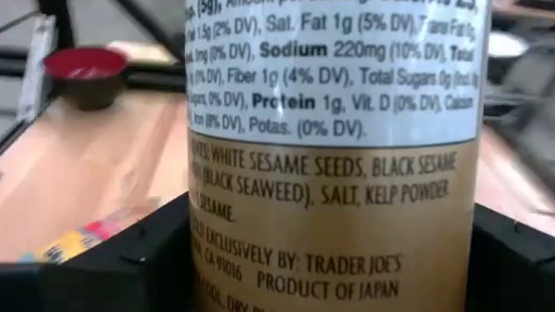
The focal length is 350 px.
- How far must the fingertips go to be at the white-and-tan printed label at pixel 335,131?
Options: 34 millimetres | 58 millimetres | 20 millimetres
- 58 millimetres
